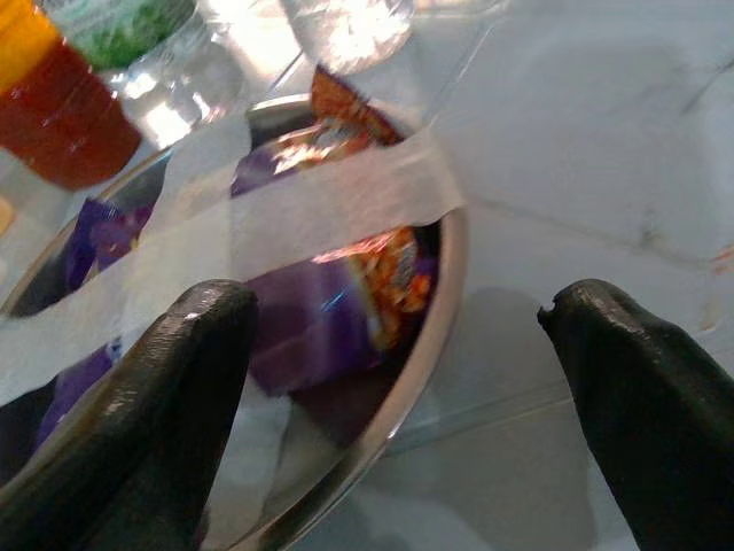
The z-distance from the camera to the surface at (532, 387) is 0.106 metres.
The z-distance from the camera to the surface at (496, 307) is 0.121 metres.
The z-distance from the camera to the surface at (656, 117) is 0.141 metres.
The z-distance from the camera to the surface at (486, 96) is 0.174 metres.
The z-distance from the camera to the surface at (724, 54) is 0.145 metres.
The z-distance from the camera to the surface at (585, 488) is 0.091 metres.
